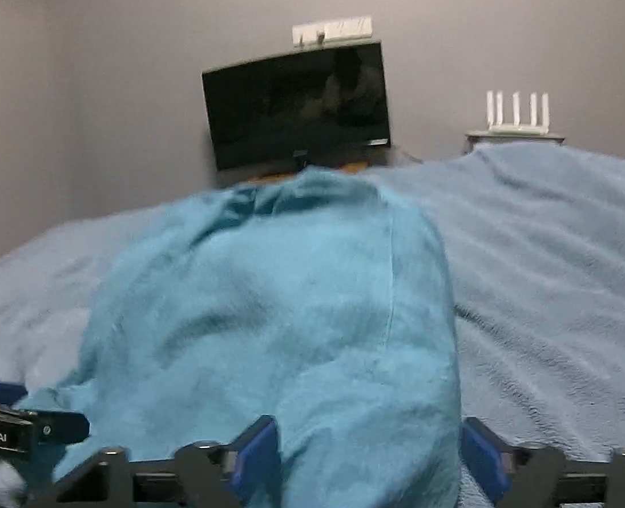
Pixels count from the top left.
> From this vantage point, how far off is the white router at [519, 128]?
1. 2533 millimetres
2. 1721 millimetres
2
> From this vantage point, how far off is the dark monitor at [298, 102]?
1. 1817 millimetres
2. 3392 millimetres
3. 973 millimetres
1
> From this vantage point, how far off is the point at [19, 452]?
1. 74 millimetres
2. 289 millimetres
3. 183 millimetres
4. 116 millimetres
3
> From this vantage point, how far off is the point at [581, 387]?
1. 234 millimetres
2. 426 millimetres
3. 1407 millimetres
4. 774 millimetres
1
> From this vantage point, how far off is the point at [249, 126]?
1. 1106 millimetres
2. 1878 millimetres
2
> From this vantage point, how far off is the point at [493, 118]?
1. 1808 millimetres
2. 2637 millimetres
1
